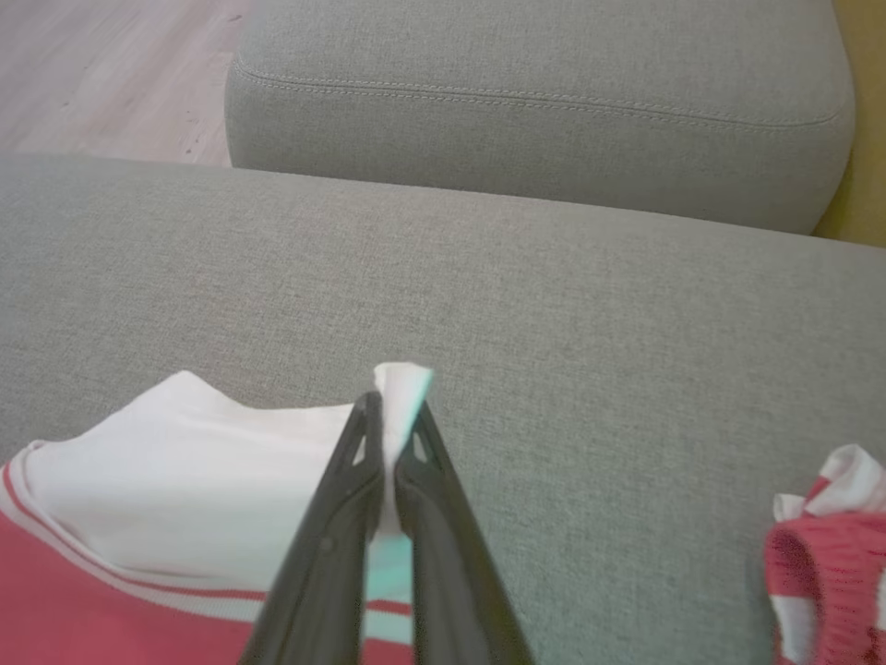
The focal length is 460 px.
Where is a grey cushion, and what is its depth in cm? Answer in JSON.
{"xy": [644, 104], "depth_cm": 34.4}
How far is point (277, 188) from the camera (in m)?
0.29
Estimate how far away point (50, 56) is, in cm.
117.5
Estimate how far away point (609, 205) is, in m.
0.39
